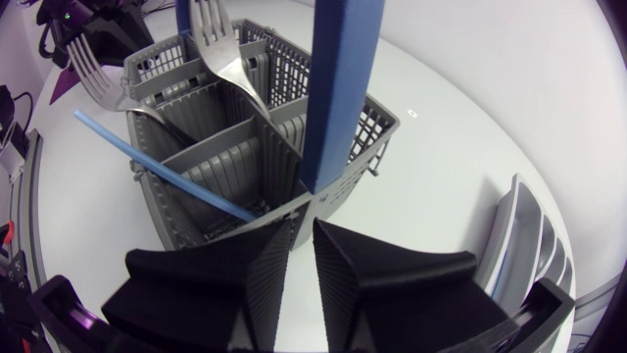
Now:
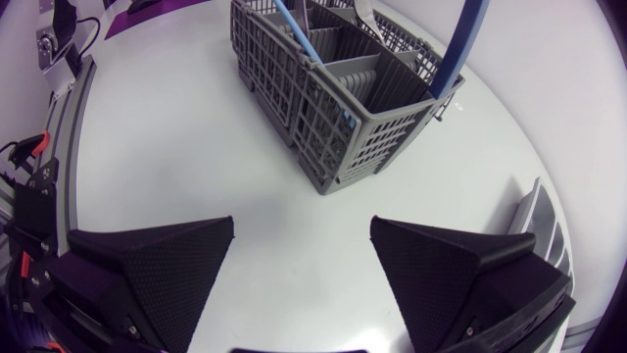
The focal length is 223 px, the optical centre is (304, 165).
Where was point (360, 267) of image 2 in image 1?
[305, 335]
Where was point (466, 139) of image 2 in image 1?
[425, 152]
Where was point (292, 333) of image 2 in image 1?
out of view
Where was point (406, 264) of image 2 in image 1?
on the gripper
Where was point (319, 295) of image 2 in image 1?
out of view
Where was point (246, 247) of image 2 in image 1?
hidden
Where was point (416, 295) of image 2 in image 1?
on the gripper
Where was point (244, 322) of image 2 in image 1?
out of view
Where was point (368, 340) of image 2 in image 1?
out of view
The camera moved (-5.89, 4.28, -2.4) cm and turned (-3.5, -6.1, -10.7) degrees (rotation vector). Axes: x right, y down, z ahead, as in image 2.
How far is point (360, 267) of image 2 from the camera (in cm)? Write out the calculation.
Match in image 1: (305, 335)
Lens distortion: too large to triangulate
Depth by eye ≈ 18.3 cm
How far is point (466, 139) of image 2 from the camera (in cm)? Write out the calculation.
Match in image 1: (425, 152)
Lens distortion: too large to triangulate
Depth by eye ≈ 29.7 cm
